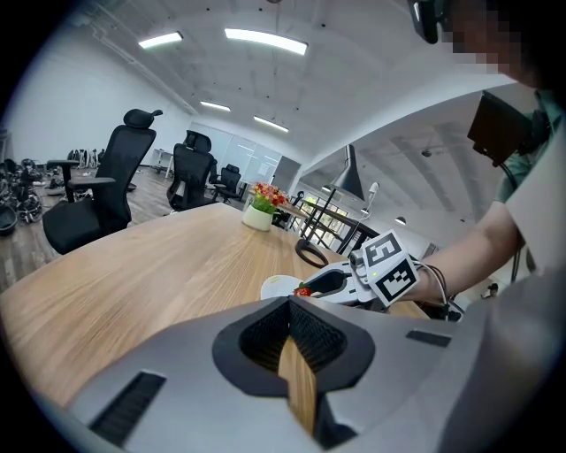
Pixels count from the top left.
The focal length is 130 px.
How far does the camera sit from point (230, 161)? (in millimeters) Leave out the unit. 4855
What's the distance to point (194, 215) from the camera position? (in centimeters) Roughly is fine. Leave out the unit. 39
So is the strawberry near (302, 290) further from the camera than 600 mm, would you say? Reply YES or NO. NO
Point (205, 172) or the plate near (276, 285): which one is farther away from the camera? point (205, 172)
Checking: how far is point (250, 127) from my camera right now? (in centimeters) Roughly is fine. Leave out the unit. 455
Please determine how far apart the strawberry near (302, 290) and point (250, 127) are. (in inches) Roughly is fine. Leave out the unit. 244
